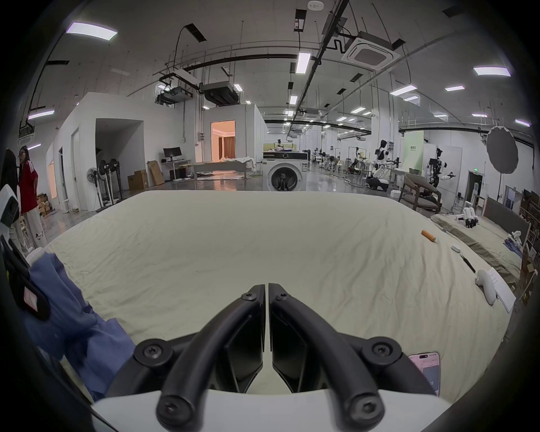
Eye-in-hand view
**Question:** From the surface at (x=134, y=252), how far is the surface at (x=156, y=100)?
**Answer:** 279 inches

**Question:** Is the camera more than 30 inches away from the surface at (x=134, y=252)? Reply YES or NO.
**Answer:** NO

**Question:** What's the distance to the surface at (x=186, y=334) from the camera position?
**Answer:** 7 inches

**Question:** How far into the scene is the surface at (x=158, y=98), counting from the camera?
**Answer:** 156 inches

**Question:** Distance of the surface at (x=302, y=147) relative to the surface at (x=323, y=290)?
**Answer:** 320 inches

